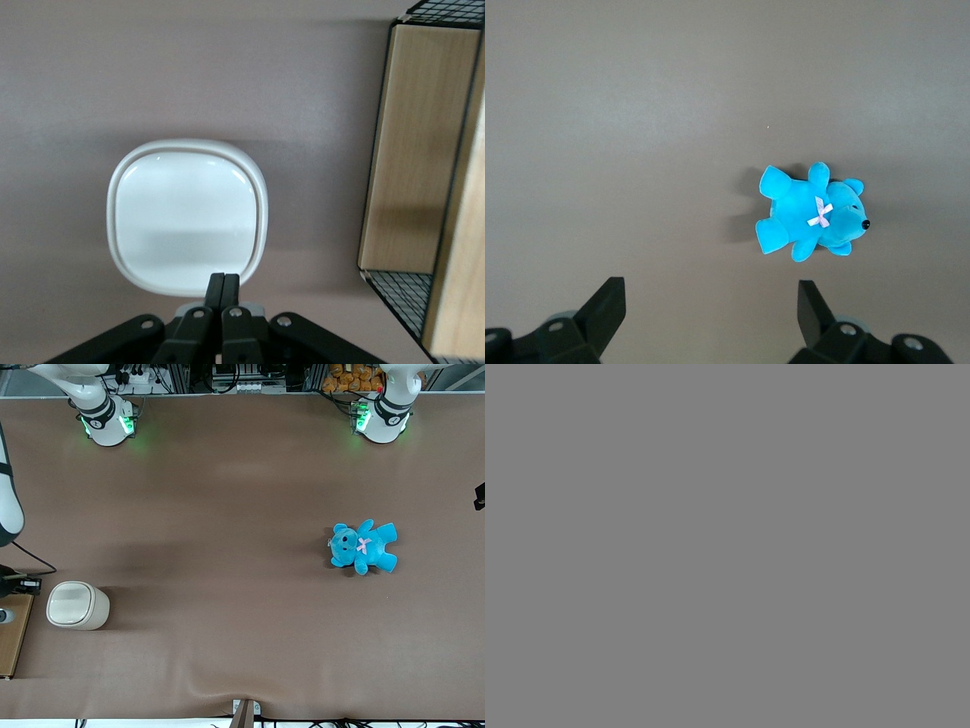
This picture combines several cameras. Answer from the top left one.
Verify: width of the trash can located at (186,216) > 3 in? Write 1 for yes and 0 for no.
1
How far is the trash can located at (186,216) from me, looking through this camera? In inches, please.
9.3 in
